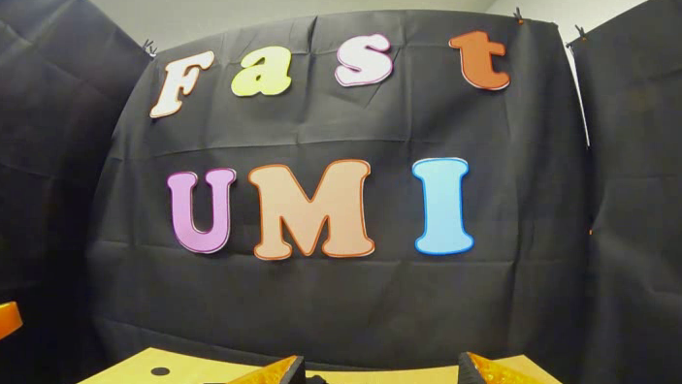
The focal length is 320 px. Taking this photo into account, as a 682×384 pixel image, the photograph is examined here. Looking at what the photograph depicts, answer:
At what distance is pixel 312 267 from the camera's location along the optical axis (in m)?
0.852

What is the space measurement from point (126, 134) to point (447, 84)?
1.216 meters

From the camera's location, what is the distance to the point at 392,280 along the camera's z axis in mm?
812

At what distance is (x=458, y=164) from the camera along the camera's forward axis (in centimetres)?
86.0

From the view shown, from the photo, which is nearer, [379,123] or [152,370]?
[152,370]

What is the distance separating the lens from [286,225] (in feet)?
2.913

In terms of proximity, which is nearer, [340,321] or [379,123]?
[340,321]

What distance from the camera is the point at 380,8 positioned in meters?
1.231

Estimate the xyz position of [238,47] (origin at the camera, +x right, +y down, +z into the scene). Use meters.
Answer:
(-0.413, -0.663, 1.104)

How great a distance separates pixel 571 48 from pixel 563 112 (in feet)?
1.438

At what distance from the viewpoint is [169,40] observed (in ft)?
3.815

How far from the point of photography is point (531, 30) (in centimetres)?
94.4

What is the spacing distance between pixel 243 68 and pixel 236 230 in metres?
0.668

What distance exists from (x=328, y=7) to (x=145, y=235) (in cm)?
128.4

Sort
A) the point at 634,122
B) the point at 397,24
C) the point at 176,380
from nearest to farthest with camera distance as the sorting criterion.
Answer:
the point at 176,380
the point at 634,122
the point at 397,24

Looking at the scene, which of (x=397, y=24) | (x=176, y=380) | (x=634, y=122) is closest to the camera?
(x=176, y=380)

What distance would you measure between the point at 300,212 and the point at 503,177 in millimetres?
585

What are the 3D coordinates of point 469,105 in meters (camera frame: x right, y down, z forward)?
(0.381, -0.318, 0.902)

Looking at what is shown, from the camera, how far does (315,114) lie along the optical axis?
96.6 cm

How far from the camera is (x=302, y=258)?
861 millimetres

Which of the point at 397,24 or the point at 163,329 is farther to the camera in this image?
the point at 397,24

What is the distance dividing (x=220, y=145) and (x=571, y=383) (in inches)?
58.73

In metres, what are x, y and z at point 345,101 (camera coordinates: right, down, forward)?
(0.010, -0.322, 0.961)
